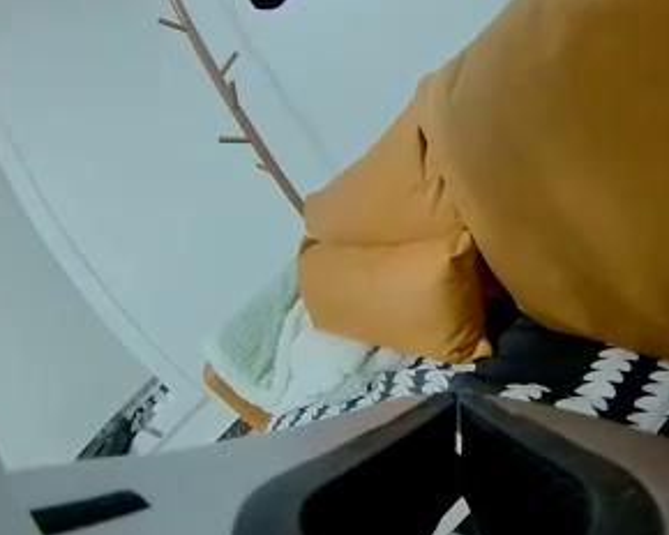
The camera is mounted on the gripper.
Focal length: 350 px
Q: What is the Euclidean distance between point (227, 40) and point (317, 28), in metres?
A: about 0.618 metres
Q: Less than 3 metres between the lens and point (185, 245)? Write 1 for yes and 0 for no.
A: 1
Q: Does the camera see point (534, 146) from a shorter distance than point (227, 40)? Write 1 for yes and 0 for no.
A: 1
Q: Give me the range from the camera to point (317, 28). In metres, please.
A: about 0.757 metres
